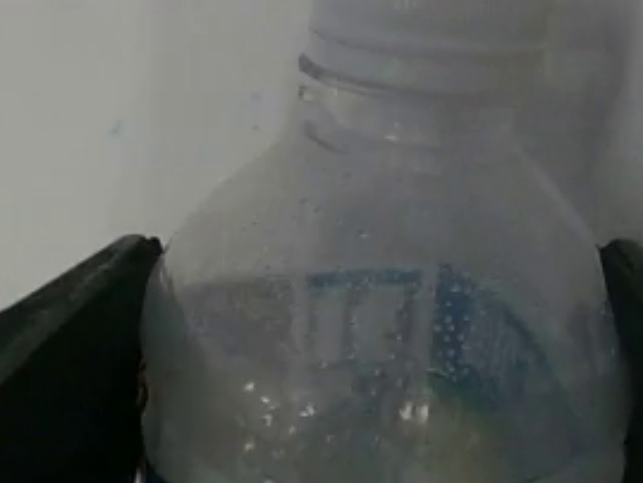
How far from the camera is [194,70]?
0.17 m

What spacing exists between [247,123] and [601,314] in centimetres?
7.7

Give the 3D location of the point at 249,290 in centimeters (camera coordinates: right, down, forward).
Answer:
(-0.8, 0.5, 11.0)

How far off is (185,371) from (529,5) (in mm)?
61

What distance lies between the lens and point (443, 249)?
0.11 meters

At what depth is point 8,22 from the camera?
19.0cm

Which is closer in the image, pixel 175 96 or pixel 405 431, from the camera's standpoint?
pixel 405 431

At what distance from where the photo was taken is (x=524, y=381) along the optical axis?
0.11 m

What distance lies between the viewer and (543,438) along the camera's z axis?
10.6 cm

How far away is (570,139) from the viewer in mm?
146

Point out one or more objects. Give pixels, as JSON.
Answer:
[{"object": "clear white-capped bottle", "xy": [378, 345]}]

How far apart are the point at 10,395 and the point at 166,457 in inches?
1.04

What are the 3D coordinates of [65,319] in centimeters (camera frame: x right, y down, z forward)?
(-2.8, 0.8, 10.8)

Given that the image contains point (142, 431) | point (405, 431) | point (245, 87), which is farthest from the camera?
point (245, 87)

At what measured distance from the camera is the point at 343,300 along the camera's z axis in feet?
0.35

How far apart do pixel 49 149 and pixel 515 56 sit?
0.366ft

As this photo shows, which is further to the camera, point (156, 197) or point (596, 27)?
point (156, 197)

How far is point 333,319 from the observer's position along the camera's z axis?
10.5cm
